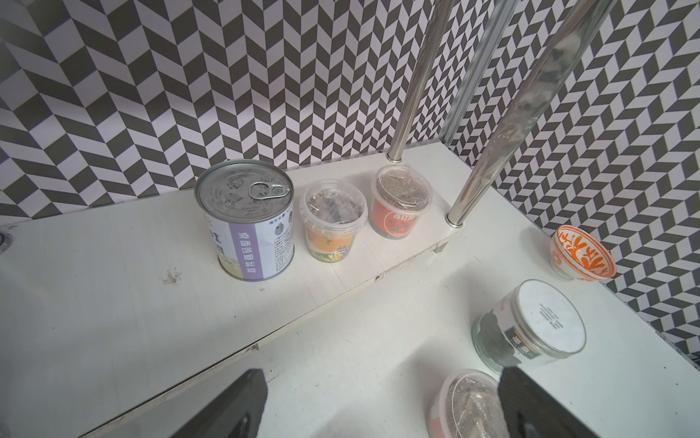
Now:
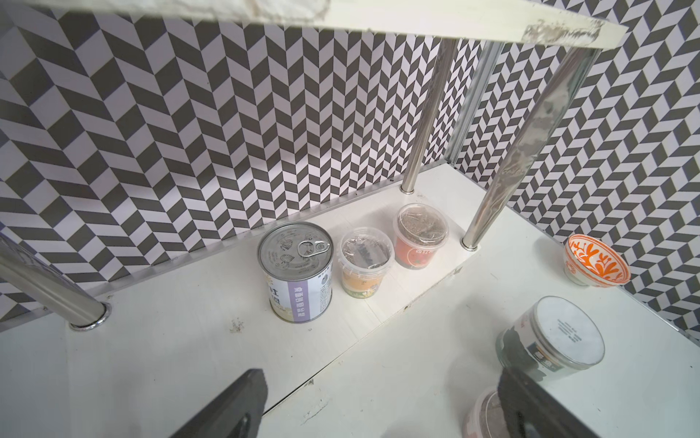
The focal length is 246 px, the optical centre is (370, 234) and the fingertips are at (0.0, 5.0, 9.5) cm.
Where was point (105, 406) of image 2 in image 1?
out of view
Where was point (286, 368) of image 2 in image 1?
[227, 328]
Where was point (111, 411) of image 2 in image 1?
out of view
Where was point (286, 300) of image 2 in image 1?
[230, 249]
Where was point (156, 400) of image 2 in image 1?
[55, 354]
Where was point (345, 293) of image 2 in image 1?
[309, 255]
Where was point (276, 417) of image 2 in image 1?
[207, 382]
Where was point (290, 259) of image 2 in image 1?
[237, 199]
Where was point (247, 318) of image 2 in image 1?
[186, 269]
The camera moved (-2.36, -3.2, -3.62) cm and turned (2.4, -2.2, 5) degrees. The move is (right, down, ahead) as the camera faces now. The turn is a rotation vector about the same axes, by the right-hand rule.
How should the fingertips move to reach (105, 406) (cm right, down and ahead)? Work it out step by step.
Match in image 1: out of view, so can't triangulate
Depth ≈ 20.8 cm
Right of the camera ≈ -22.7 cm
Down from the camera ≈ 13.5 cm
From the fingertips = (right, down, depth) − fingertips = (-22.7, 13.5, 20.8) − (0.0, 5.0, 9.5) = (-22.7, 8.5, 11.3) cm
If I closed now, would that point be between the fingertips? no
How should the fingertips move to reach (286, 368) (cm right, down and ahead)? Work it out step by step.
Match in image 1: (227, 328)
Lens distortion: small
Without the rotation = (227, 328) rotated by (-2.4, 2.2, -5) degrees = (246, 350)
Disparity in x = 246 − 286 = -40 px
Pixels from centre = 246 − 370 = -124 px
Depth = (focal length × move right − pixels from centre × move ahead) ÷ disparity = (246 × (-2.36) − (-124) × (-3.62)) ÷ (-40) = (-580.56 − 448.88) ÷ (-40) = -1029.44 ÷ (-40) = 25.7 cm
Right of the camera ≈ -8.9 cm
Down from the camera ≈ 13.1 cm
From the fingertips = (right, down, depth) − fingertips = (-8.9, 13.1, 25.7) − (0.0, 5.0, 9.5) = (-8.9, 8.1, 16.2) cm
If I closed now, would that point be between the fingertips? no
